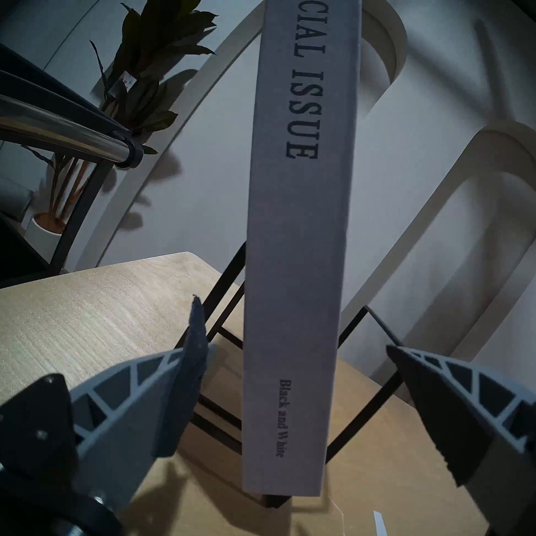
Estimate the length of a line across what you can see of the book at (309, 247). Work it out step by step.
Real size ≈ 3.6 cm
Endpoints: (246, 243), (345, 250)
Size in the image = √((345 − 246)² + (250 − 243)²) = 99 px
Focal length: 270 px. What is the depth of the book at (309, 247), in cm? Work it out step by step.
Depth = focal length × real size / size in the image = 270 × 3.6 / 99 = 9.8 cm
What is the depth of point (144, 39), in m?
0.938
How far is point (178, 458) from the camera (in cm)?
15.4
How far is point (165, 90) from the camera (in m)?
1.137
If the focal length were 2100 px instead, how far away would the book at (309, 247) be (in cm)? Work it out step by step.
Depth = focal length × real size / size in the image = 2100 × 3.6 / 99 = 76.4 cm
